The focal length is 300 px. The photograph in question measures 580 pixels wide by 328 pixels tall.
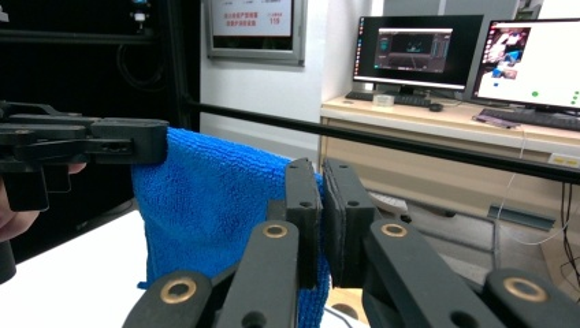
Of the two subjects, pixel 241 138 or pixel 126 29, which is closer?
pixel 126 29

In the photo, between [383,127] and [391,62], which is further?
[391,62]

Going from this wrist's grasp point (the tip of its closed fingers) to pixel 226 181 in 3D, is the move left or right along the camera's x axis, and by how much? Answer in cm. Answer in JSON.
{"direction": "left", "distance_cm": 4.2}

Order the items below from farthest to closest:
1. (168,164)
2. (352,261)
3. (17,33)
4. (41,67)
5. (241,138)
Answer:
(241,138) → (41,67) → (17,33) → (168,164) → (352,261)

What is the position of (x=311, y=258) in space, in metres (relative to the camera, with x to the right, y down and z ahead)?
(0.005, 0.024, 0.075)

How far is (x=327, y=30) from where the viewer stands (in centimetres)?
137.4

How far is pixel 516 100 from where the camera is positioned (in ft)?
4.489

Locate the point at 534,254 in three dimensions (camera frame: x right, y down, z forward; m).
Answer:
(1.312, 0.490, 1.582)

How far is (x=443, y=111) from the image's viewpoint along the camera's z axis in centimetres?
139.2

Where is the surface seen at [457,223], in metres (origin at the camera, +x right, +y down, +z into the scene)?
(1.050, 0.374, 1.846)

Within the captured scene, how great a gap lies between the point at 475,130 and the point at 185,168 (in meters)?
1.283

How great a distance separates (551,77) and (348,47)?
3.032ft

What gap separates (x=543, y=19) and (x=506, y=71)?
0.225m

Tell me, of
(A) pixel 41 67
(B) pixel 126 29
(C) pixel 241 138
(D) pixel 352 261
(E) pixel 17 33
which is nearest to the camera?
(D) pixel 352 261

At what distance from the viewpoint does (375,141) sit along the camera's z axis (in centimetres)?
109.2

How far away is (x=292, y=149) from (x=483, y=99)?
996 millimetres

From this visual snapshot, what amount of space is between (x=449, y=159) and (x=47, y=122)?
1036 mm

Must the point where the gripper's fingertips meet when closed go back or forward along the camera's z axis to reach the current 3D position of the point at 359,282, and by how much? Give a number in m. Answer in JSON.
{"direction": "back", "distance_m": 0.034}

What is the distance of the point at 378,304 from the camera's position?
0.068 meters

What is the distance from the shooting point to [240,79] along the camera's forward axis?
1694 mm

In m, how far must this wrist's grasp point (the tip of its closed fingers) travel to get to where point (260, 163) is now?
0.036

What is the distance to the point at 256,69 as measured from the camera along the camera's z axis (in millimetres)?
1614

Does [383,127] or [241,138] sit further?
[241,138]

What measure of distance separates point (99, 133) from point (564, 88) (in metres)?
1.700

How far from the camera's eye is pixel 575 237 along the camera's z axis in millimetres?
1114

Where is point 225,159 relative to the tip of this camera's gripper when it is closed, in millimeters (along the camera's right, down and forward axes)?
(-42, -9, 43)

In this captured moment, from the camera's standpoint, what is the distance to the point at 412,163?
138.2 cm
